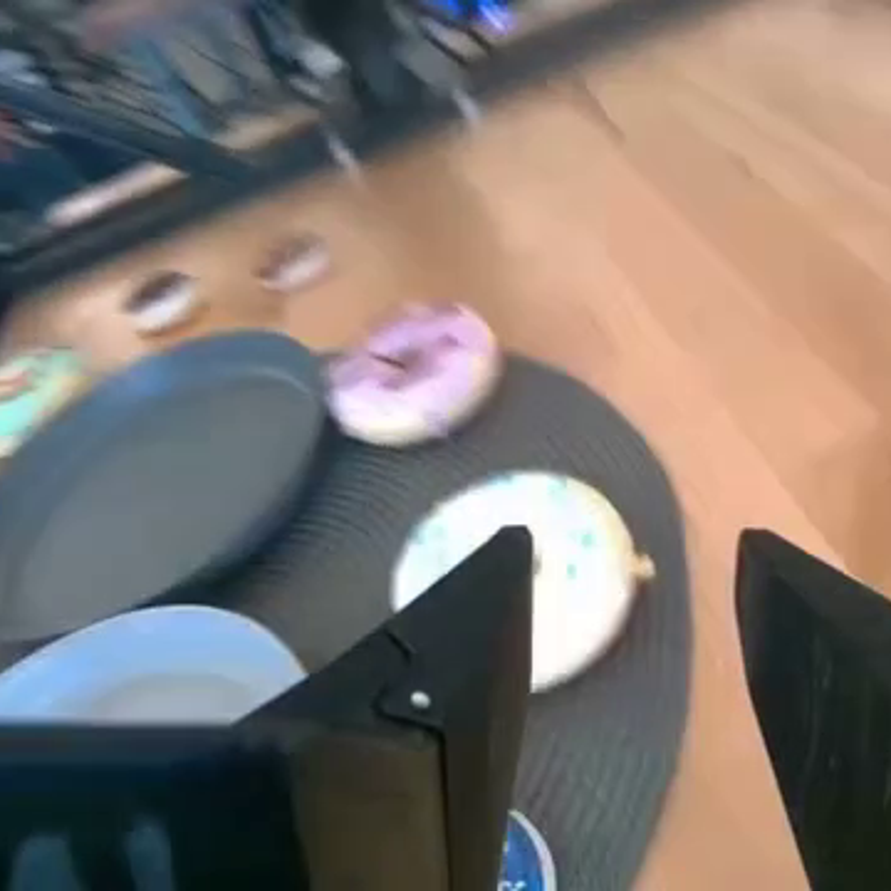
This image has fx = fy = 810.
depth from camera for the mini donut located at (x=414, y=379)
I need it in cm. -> 35.3 centimeters
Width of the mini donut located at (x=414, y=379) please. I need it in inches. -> 3.1 inches
